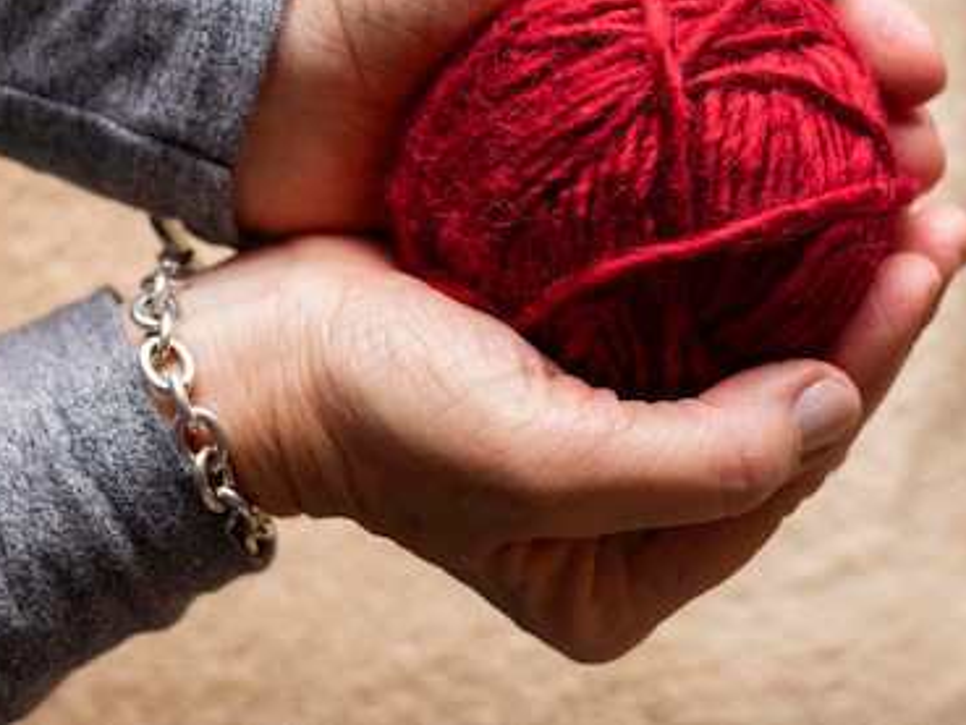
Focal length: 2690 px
If I'm looking through this camera, how far away is pixel (108, 30) in millimeters? About 506 millimetres from the camera.
I need the actual distance from pixel (739, 226) to the silver chain bracelet @ (176, 393), not the on-screen one. Use millimeters. The distance is about 106 millimetres.
how far is it pixel (396, 344) to the ball of wool yarn @ (653, 166)
Use millimeters. About 55 millimetres apart.
How far do you reckon pixel (543, 354) is from pixel (108, 30) in millimeters? approx 104 millimetres
Range to the silver chain bracelet in millimeters? The depth is 484 millimetres.
Need depth of the ball of wool yarn @ (653, 166) from the camera. Use millimeters. 458 millimetres or so.
Can you tell how far pixel (739, 226) is from the camera in millimeters? It's about 457 millimetres away.
Give me the range from the camera to pixel (543, 354). Use millimeters. Approximately 476 millimetres.
